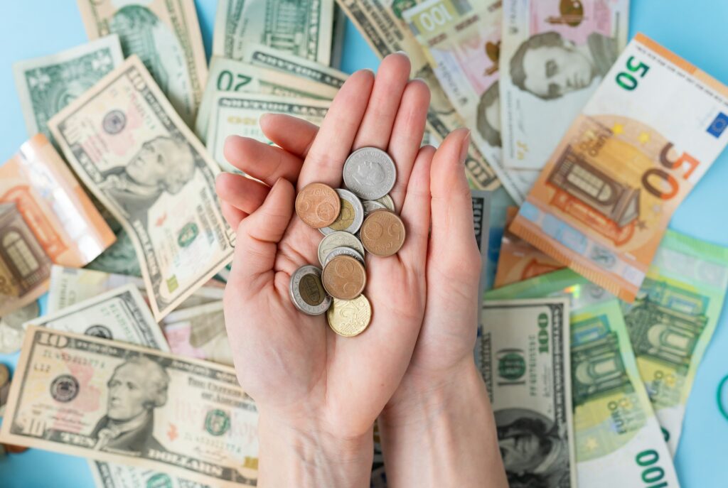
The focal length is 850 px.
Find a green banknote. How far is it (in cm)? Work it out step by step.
Pixel: (62, 79)
Opposite edges: (21, 107), (117, 40)
Apparent size = √((117 − 21)² + (107 − 40)²) = 117 px
Actual size ≈ 6.9 cm
Distance = focal length × actual size / apparent size = 850 × 6.9 / 117 = 50.1 cm
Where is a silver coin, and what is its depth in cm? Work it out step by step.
Pixel: (370, 173)
Opposite edges: (346, 160), (393, 186)
Apparent size = √((393 − 346)² + (186 − 160)²) = 54 px
Actual size ≈ 2.4 cm
Distance = focal length × actual size / apparent size = 850 × 2.4 / 54 = 37.8 cm
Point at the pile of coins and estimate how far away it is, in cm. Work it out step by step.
Pixel: (347, 239)
Opposite edges: (328, 324), (370, 148)
Apparent size = √((370 − 328)² + (324 − 148)²) = 181 px
Actual size ≈ 8.2 cm
Distance = focal length × actual size / apparent size = 850 × 8.2 / 181 = 38.5 cm
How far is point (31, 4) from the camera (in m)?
0.496
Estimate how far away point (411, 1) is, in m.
0.481
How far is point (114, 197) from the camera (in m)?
0.490
